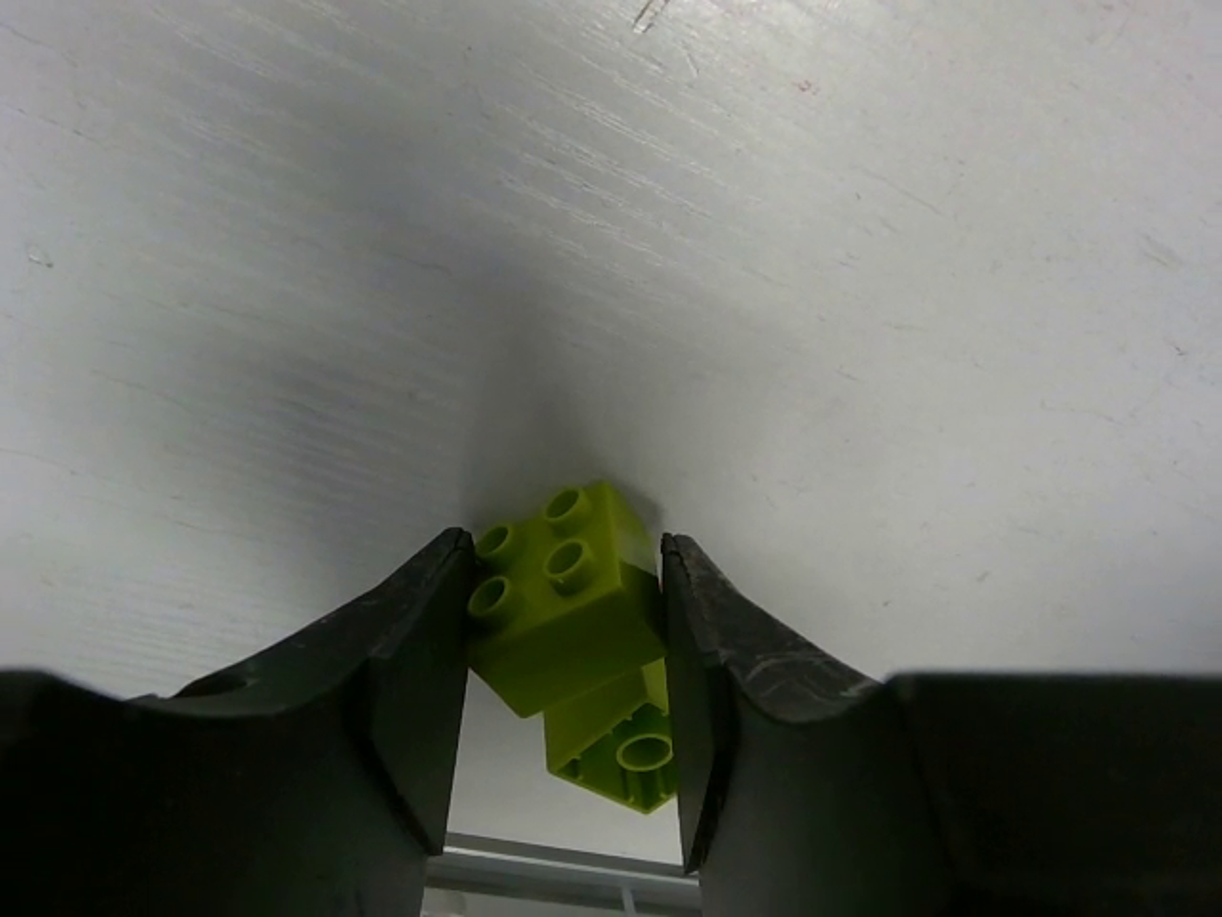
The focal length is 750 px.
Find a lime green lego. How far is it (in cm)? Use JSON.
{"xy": [566, 610], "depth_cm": 12.8}
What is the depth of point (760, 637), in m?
0.09
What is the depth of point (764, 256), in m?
0.13
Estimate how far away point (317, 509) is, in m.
0.15
